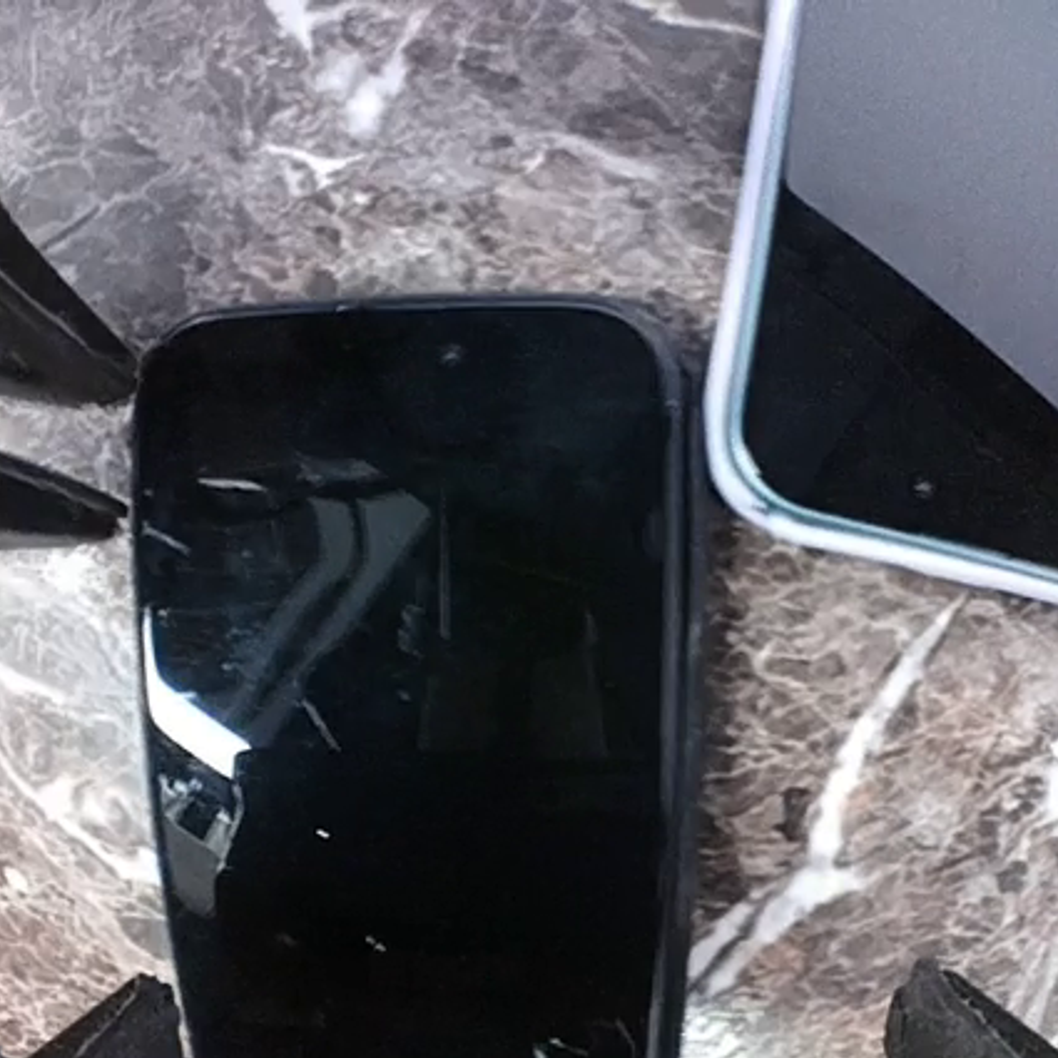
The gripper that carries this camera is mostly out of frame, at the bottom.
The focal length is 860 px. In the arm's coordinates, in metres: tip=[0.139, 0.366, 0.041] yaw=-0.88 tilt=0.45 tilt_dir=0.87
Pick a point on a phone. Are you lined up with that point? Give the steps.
Phone: at (954, 392)
Spot straight below the gripper: (555, 973)
Gap right in the image ~ 0.055 m
Gap up in the image ~ 0.079 m
Image right, in the arm's axes = (cos(yaw), sin(yaw)) = (cos(-0.88), sin(-0.88)) = (0.637, -0.771)
Image up, in the arm's axes = (-sin(yaw), cos(yaw)) = (0.771, 0.637)
Move = gap right * image right + gap up * image up = 0.055 * (0.637, -0.771) + 0.079 * (0.771, 0.637) = (0.096, 0.008) m
New position = tip + move = (0.139, 0.366) + (0.096, 0.008) = (0.235, 0.374) m
Length of the move = sqrt(0.096**2 + 0.008**2) = 0.096 m
Lined up (within 0.02 m)? 0.096 >= 0.02, so no
